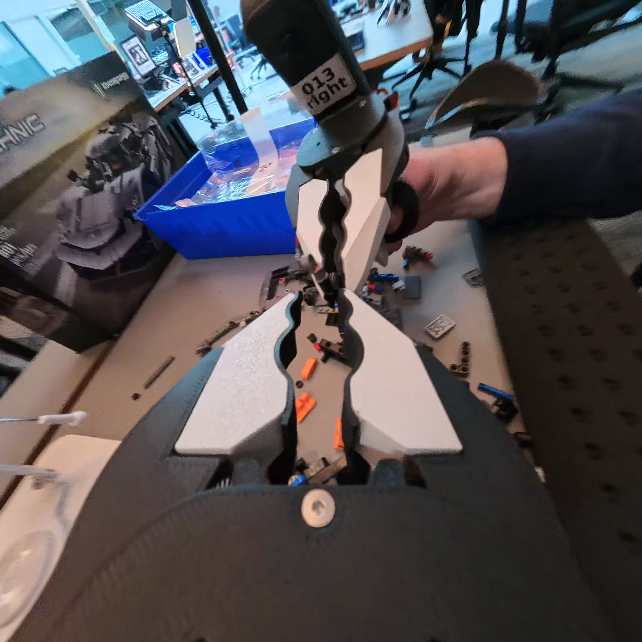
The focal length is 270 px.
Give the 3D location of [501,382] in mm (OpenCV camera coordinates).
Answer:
(145, 50, 217)

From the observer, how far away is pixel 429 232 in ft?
1.122

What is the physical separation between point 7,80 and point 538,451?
7714 mm

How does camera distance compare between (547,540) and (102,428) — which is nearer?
(547,540)

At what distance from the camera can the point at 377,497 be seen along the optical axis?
0.051m

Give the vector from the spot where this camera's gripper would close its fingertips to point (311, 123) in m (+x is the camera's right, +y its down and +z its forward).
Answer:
(-0.015, -0.292, 0.269)

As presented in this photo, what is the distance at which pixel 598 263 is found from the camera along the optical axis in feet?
0.753

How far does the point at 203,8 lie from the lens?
39.32 inches

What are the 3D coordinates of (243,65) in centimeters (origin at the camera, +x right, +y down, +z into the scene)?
(-135.3, -449.4, 472.9)

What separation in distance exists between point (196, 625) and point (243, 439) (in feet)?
0.100

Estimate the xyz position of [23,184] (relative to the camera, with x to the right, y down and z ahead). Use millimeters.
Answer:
(-356, -164, 323)

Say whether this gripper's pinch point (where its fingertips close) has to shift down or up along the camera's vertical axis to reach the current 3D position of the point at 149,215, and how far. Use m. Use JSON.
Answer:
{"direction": "up", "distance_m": 0.142}

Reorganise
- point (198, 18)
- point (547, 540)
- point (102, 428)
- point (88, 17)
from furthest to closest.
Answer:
point (88, 17) > point (198, 18) > point (102, 428) > point (547, 540)

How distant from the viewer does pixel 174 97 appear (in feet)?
7.036

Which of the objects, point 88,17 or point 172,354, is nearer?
point 172,354

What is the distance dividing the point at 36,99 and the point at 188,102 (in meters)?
2.791

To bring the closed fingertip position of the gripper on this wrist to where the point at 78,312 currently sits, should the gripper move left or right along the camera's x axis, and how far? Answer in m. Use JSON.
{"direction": "left", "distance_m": 0.335}

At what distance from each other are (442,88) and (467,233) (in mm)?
2898

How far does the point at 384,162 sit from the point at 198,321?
31.6cm

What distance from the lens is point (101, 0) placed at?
15.951ft

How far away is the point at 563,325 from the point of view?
20.8cm

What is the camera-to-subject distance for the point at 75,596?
1.67 inches

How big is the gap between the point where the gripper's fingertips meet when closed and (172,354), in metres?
0.288

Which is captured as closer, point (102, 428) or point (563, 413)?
point (563, 413)

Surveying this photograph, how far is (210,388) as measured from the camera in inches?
3.08

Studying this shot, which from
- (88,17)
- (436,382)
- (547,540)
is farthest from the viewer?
(88,17)

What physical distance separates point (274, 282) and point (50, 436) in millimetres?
337
